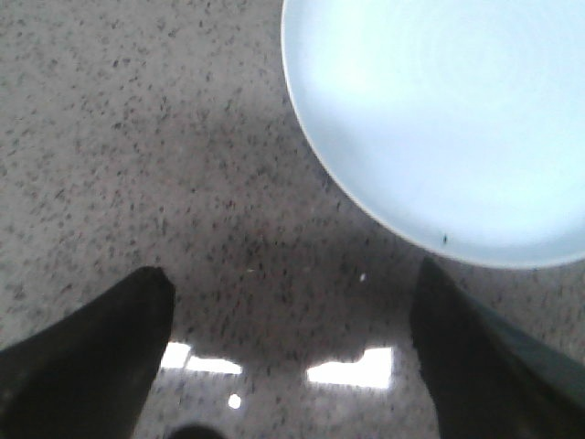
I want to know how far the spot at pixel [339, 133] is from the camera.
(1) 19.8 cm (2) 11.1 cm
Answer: 1
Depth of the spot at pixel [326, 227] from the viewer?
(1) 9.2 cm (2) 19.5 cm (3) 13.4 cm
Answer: 2
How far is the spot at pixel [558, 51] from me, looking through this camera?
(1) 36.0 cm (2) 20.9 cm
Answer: 2
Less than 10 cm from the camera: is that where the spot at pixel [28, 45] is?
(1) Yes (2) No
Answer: 2
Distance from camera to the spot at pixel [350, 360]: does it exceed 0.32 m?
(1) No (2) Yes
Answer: 1
